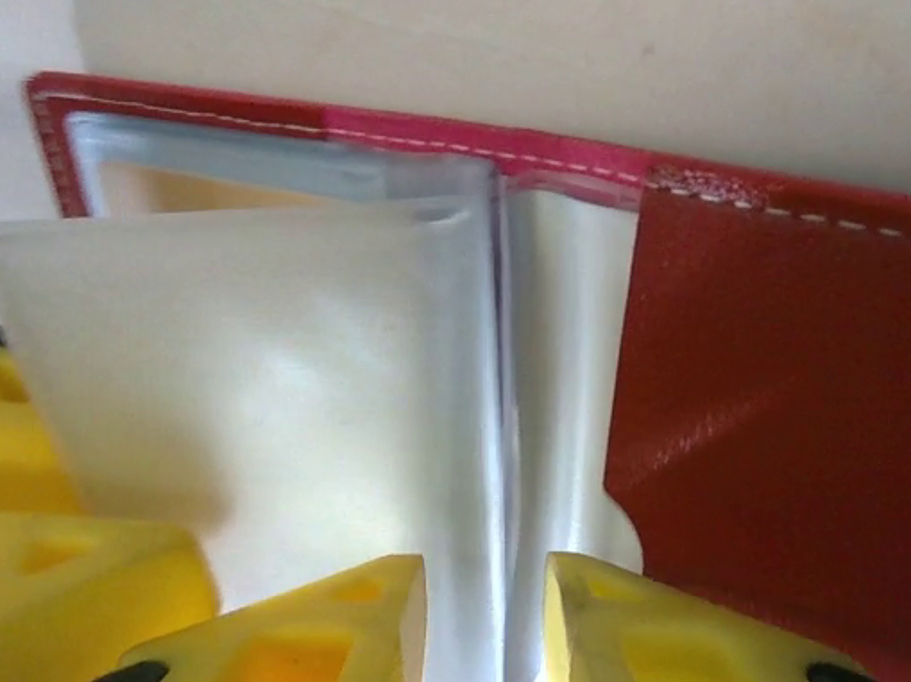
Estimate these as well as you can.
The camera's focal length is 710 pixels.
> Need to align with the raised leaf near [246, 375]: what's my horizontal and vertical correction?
I'd say 29 millimeters left and 31 millimeters up.
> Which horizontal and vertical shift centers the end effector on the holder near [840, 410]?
Shift it 35 millimeters right and 35 millimeters up.
